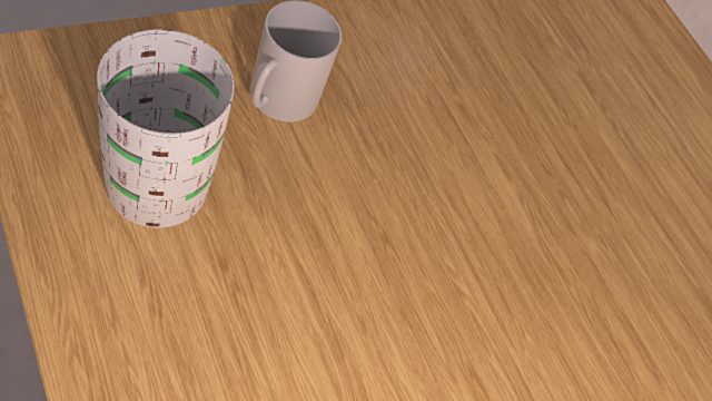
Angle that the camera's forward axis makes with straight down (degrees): 35
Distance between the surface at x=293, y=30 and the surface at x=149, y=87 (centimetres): 22.5
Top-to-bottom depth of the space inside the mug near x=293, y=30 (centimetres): 11.8
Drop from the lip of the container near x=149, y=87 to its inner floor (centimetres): 19.0
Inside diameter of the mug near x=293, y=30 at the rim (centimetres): 8.9
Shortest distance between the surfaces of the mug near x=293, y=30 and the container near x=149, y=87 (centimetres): 8.3
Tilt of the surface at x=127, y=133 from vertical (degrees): 0
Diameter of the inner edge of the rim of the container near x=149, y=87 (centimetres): 12.6
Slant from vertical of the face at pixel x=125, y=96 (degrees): 2
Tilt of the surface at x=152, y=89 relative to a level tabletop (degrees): 88
